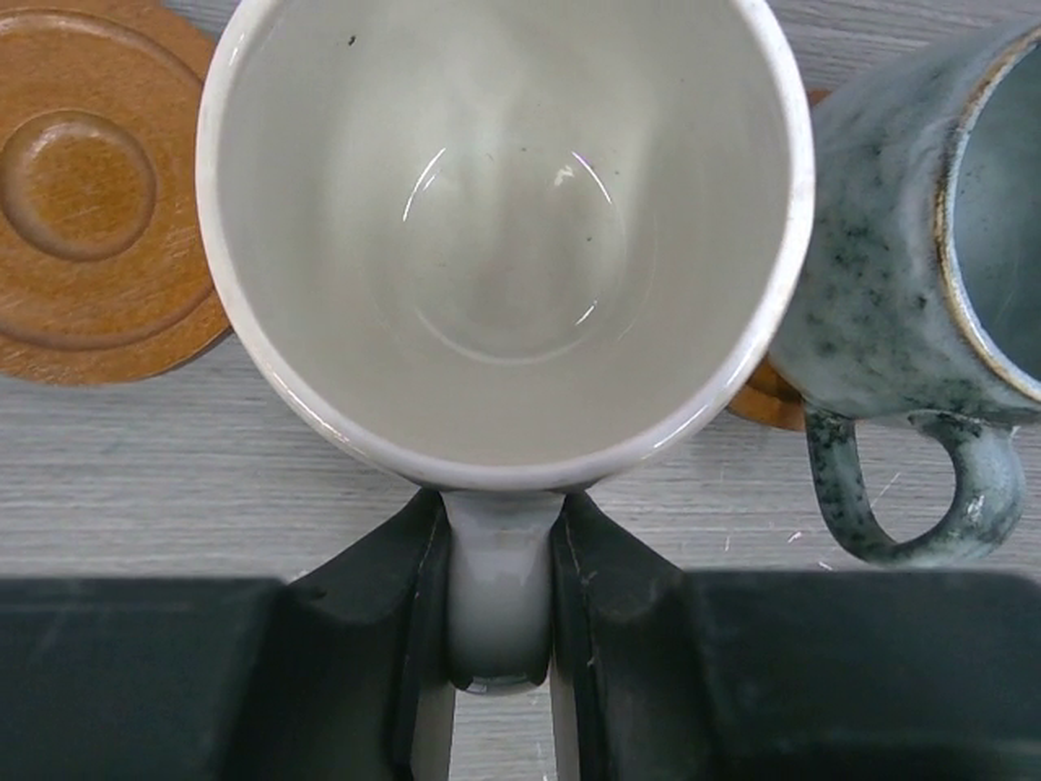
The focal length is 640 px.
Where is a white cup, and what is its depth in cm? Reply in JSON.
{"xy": [508, 226], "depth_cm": 14.7}
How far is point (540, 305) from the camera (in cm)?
14.9
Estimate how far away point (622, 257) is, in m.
0.14
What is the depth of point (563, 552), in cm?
9.4
